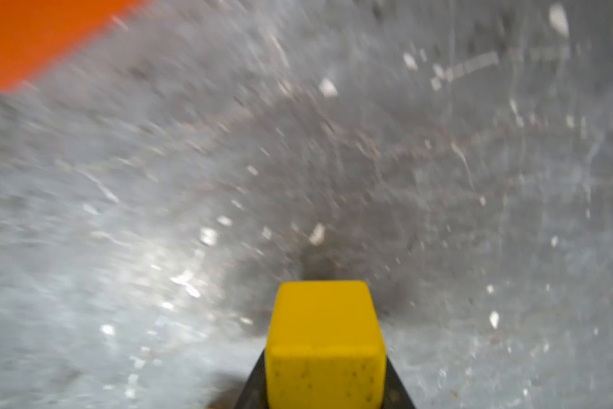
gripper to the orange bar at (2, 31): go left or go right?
left
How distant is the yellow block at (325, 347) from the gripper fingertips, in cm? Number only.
3.3
